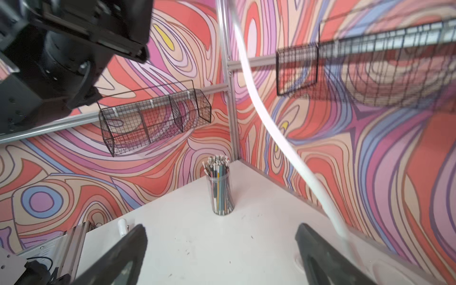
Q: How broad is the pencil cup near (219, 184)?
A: ~0.073 m
